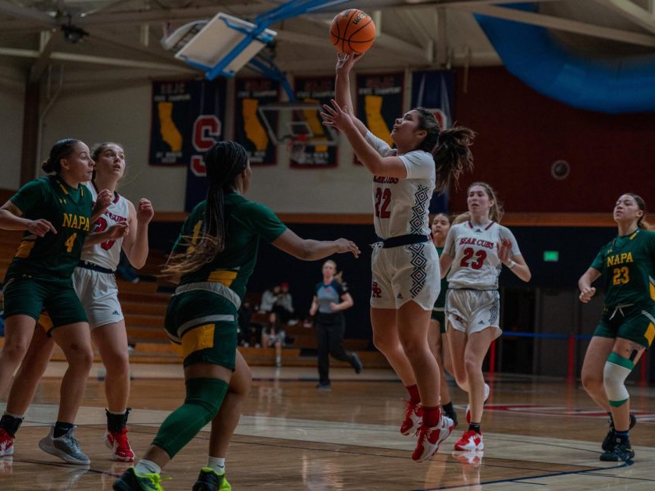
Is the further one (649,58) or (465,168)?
(649,58)

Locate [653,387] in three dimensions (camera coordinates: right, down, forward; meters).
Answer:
(6.65, 2.90, 19.30)

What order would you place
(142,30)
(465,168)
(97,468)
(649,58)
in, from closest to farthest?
(97,468), (465,168), (649,58), (142,30)

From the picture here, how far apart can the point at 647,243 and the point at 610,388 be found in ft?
3.71

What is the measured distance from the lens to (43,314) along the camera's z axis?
5.38 metres

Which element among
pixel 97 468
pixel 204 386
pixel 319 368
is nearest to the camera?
pixel 204 386

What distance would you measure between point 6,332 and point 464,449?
10.1 ft

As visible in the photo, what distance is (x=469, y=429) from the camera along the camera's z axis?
6.66m

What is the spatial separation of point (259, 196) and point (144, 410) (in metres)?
14.2

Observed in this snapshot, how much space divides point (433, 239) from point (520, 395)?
609 cm

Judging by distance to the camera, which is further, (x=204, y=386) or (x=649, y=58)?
(x=649, y=58)

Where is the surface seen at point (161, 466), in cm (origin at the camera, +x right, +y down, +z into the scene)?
(-67, 90, 387)

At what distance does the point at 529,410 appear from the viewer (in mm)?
11292

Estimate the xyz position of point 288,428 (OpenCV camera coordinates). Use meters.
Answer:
(-0.32, 1.49, 7.73)

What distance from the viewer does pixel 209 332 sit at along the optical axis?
13.4 feet

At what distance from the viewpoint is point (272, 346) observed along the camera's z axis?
20.2m

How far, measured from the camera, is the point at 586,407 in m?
12.7

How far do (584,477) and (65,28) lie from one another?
16.9 metres

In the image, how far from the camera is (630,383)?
2010 cm

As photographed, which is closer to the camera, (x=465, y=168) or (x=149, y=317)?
(x=465, y=168)

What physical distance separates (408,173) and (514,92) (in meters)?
16.2

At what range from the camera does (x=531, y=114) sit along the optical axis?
20.7 m

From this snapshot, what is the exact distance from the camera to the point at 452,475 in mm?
5338
